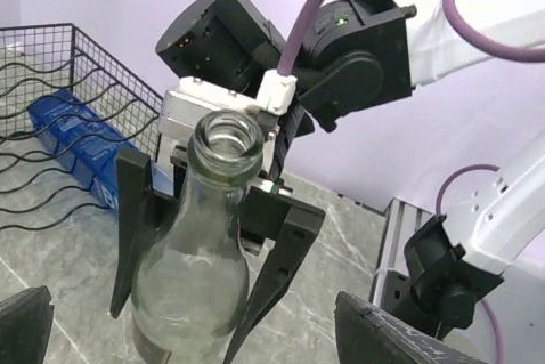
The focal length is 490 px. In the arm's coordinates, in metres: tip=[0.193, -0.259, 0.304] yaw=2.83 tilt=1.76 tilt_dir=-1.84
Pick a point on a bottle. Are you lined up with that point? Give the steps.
Bottle: pixel (190, 280)
Going straight down, the gripper lands: below the image
Error right in the image ≈ 0.013 m
Error up in the image ≈ 0.103 m
Image right, in the arm's axes = (cos(yaw), sin(yaw)) = (cos(2.83), sin(2.83)) = (-0.952, 0.307)
Image up, in the arm's axes = (-sin(yaw), cos(yaw)) = (-0.307, -0.952)
Move = error right × image right + error up × image up = 0.013 × (-0.952, 0.307) + 0.103 × (-0.307, -0.952) = (-0.044, -0.094) m
Goal = tip + move = (0.193, -0.259) + (-0.044, -0.094) = (0.149, -0.353) m
Length of the move = √((-0.044)² + (-0.094)²) = 0.104 m
Lined up (within 0.02 m)? 0.104 ≥ 0.02, so no
